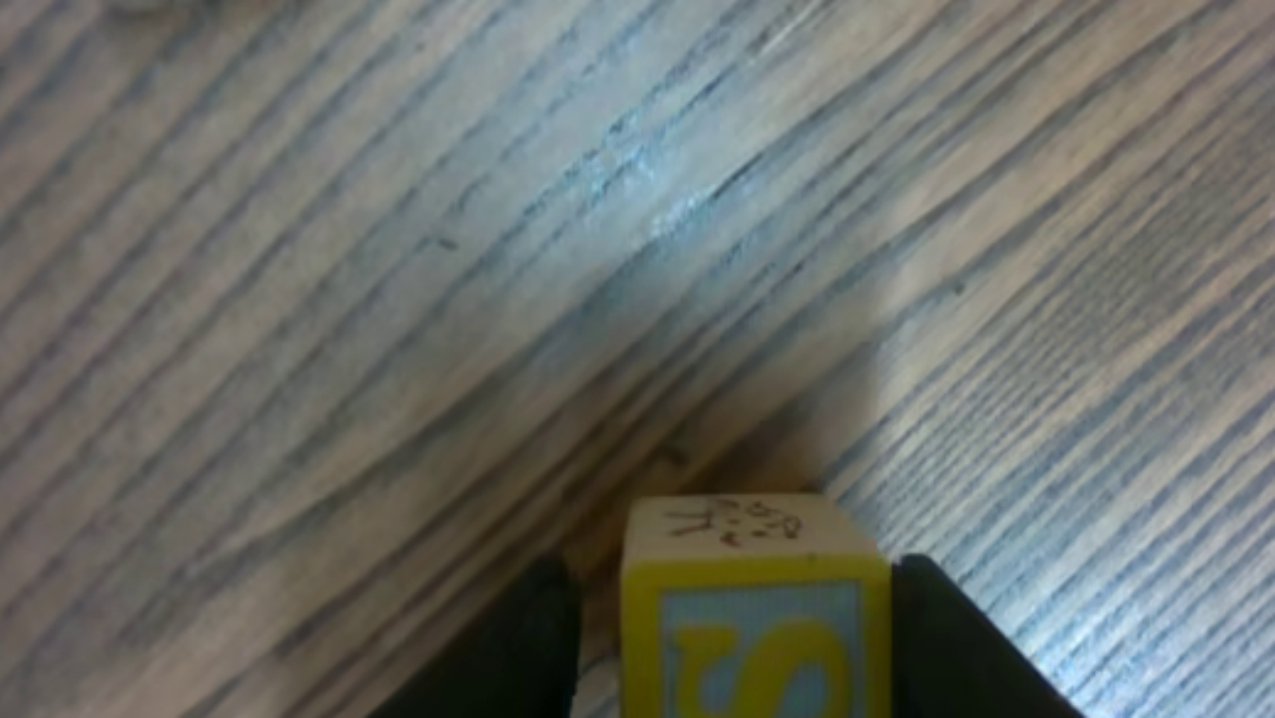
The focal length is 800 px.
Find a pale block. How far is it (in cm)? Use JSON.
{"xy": [755, 574], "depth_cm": 8.2}
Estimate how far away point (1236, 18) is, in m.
0.123
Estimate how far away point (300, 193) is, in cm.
11.3
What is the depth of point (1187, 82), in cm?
12.3
